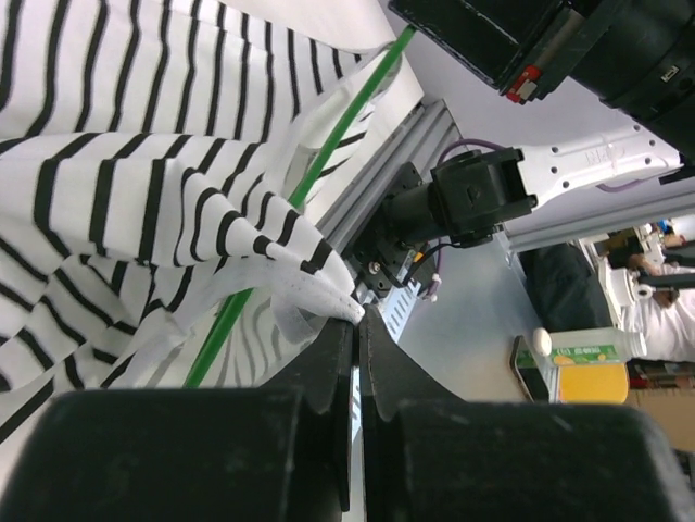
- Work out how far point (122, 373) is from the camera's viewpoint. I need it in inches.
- The z-distance from the camera to point (122, 373) is 8.9 inches.
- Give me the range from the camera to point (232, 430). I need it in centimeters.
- Along the camera's viewing axis, point (232, 430) is 3.2 centimeters out.
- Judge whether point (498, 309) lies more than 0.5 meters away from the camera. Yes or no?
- yes
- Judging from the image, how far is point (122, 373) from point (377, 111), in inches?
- The vector from point (122, 373) to point (377, 111) has a length of 16.9 inches.
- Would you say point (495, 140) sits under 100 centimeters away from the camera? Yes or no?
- yes
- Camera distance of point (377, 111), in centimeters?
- From where the picture was taken, point (377, 111) is about 53.9 centimeters away.
